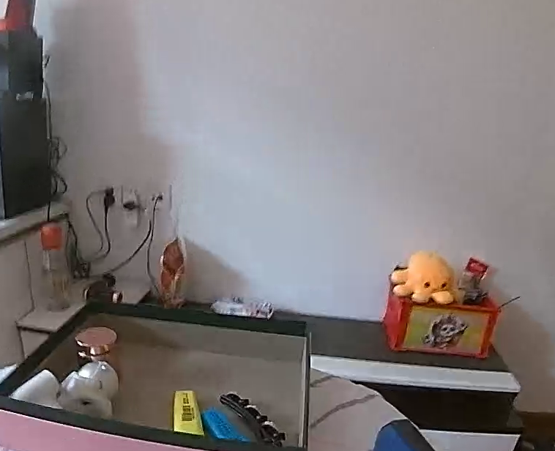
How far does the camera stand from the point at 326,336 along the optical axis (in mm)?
1288

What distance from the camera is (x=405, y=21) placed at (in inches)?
49.82

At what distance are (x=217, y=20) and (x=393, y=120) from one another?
0.608 metres

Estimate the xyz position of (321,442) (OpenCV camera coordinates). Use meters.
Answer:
(0.047, 0.196, 0.383)

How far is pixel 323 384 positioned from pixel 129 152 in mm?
1121

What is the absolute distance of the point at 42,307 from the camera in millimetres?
1213

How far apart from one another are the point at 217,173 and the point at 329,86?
436 mm

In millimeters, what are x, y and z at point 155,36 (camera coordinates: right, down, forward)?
(-355, -611, 1315)

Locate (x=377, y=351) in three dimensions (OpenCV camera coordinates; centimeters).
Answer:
(29.0, 34.0, 122.0)

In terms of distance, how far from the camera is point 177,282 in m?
1.364

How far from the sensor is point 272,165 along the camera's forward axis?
1368mm

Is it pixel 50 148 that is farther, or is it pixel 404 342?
pixel 50 148

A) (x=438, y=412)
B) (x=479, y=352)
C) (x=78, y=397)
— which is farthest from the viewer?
(x=479, y=352)

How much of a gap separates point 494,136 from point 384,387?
0.841 m

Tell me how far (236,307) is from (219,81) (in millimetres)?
698

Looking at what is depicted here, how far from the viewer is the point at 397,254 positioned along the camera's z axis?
1.393 m

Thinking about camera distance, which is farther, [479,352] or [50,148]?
[50,148]

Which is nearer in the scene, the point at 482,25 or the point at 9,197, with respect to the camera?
the point at 9,197

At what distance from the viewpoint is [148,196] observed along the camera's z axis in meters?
1.408

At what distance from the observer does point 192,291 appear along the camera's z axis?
1460 mm

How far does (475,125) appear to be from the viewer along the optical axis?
1305mm

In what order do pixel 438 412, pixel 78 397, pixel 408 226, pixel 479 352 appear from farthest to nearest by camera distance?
pixel 408 226
pixel 479 352
pixel 438 412
pixel 78 397

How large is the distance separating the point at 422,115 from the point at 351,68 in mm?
252
